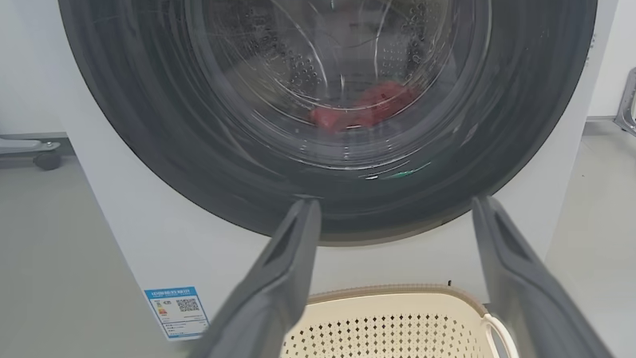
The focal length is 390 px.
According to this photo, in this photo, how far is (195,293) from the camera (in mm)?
553

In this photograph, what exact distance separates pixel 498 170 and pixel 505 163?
0.011 metres

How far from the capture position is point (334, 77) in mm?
450

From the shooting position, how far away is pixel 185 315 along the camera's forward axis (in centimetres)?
57.7

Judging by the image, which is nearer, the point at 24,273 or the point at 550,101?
the point at 550,101

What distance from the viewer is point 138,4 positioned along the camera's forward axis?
34.2 cm

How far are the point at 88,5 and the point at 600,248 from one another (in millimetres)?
850

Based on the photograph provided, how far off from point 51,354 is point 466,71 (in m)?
0.683

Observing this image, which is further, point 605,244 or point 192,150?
point 605,244

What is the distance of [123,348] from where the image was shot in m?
0.631

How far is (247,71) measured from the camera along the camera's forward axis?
426 mm

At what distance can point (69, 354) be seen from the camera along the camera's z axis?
633mm

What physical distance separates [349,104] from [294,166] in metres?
0.102

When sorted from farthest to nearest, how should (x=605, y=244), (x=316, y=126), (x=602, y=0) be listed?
(x=605, y=244)
(x=316, y=126)
(x=602, y=0)

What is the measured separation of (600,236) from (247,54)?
0.747 meters

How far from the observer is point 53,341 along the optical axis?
652 mm

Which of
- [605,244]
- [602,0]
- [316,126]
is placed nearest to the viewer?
[602,0]

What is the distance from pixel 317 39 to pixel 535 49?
0.226 m

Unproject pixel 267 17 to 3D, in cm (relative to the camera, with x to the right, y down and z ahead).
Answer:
(-5.3, -16.6, 40.8)

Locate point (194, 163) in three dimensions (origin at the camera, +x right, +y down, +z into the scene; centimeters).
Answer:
(-11.8, -1.5, 40.7)

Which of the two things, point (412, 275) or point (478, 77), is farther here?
point (412, 275)

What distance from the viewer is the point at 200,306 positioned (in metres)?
0.566

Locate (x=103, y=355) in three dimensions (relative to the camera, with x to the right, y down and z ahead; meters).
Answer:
(-0.297, 0.246, 0.625)
